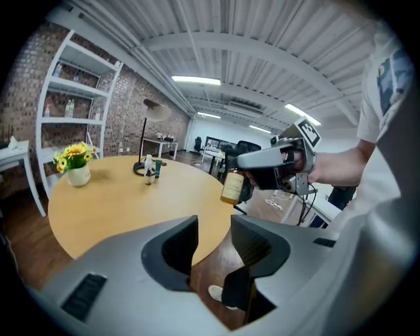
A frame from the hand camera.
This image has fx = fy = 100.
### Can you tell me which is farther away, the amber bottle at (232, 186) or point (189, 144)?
point (189, 144)

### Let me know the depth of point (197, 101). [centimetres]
426.8

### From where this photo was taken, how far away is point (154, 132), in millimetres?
3224

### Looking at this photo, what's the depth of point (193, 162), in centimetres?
422.5

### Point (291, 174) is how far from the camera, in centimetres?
15.7

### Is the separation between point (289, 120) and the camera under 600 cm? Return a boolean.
True

